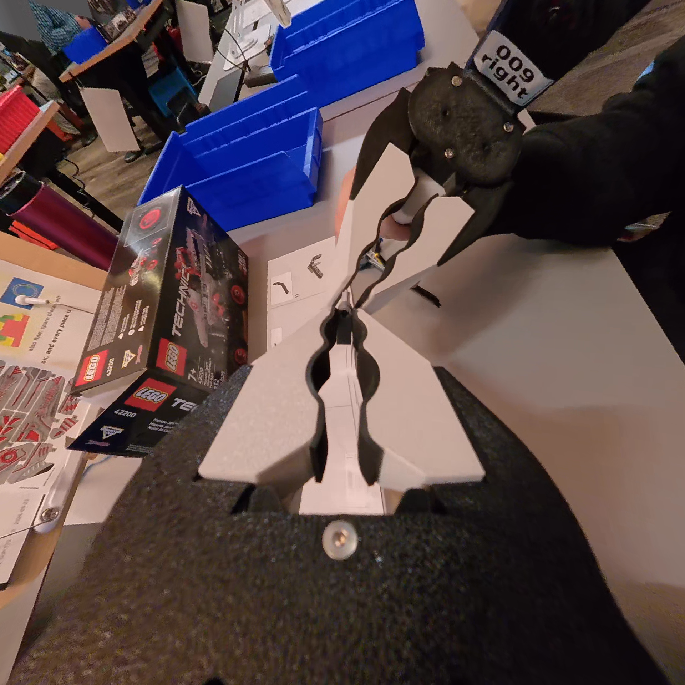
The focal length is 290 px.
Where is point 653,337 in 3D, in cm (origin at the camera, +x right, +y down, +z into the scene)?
(27.1, -0.5, 25.0)

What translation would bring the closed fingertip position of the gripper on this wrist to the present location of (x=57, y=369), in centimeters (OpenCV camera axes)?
(-28.7, 4.2, 13.7)

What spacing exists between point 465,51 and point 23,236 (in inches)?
137.30

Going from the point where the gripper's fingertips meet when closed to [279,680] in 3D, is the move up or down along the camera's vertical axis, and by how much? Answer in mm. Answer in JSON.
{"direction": "down", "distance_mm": 58}

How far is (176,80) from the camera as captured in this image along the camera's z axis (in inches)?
113.36

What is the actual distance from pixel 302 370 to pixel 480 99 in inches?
7.55

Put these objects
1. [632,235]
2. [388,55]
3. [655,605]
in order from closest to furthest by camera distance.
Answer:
[655,605] → [632,235] → [388,55]

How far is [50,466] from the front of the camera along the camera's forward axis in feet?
0.870

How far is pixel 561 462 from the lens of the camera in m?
0.235

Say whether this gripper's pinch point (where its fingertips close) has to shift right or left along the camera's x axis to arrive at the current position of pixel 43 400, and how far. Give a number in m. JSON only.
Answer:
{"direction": "left", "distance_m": 0.295}

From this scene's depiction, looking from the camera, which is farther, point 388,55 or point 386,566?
point 388,55

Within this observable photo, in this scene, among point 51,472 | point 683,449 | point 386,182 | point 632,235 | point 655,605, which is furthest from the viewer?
point 632,235

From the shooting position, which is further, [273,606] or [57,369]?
[57,369]

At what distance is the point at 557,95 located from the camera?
1440mm

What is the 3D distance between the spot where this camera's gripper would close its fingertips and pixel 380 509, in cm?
20.4

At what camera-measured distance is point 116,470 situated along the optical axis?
1.261 ft

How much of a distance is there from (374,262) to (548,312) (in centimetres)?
20.0

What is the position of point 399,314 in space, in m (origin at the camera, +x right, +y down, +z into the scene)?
(0.069, -0.034, 0.345)

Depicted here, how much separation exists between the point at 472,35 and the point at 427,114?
0.634 metres

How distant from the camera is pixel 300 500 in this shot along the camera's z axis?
0.939 ft

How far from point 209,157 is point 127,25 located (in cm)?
301.4

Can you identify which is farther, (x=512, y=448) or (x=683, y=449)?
(x=683, y=449)

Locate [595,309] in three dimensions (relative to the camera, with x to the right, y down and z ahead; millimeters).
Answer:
(242, -32, 275)

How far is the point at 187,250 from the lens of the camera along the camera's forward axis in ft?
1.113

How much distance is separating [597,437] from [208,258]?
0.447 metres

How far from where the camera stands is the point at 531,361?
275mm

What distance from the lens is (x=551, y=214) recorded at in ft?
0.882
